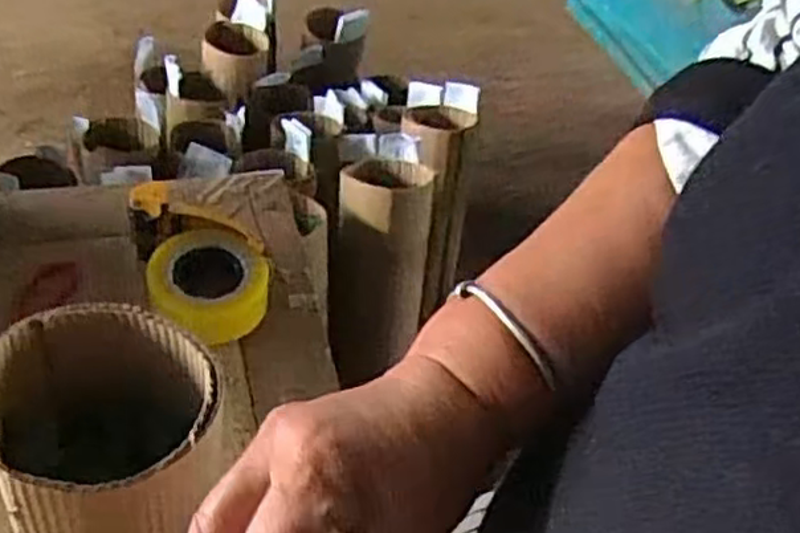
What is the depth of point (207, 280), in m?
0.81
